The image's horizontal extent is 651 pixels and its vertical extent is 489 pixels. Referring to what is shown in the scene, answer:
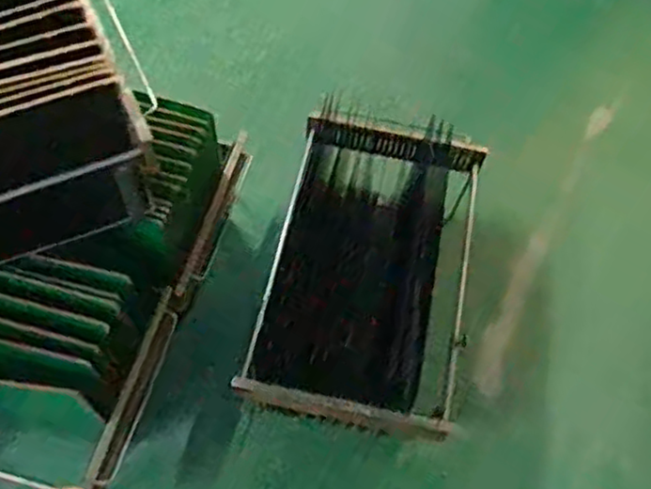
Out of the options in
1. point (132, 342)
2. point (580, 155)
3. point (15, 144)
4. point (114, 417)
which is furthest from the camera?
point (580, 155)

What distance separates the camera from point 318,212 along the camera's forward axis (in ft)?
5.36

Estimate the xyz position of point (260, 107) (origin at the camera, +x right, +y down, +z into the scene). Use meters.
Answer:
(-0.180, -0.379, 1.942)

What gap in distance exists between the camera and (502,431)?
1524mm

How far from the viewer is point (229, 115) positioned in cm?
192.9

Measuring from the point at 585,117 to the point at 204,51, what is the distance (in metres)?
1.10

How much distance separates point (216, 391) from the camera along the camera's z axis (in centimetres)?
147.4

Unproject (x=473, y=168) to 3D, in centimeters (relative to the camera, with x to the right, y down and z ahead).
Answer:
(34.3, -17.5, 162.4)

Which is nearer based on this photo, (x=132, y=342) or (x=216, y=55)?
(x=132, y=342)

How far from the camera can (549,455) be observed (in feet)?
4.92

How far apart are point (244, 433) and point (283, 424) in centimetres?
8.2

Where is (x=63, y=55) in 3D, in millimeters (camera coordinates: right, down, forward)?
(-367, -265, 976)

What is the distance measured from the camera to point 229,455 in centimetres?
144.2

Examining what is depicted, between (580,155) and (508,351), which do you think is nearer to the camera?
(508,351)

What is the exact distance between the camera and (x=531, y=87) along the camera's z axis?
1.98m

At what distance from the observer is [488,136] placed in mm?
1981

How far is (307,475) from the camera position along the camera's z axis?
1.44 meters

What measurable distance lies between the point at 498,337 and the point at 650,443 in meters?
0.39

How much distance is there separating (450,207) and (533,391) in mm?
452

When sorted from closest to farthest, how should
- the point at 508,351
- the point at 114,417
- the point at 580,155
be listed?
the point at 114,417 → the point at 508,351 → the point at 580,155

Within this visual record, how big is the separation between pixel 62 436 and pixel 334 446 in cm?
61.6

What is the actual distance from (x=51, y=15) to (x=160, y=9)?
1206 millimetres
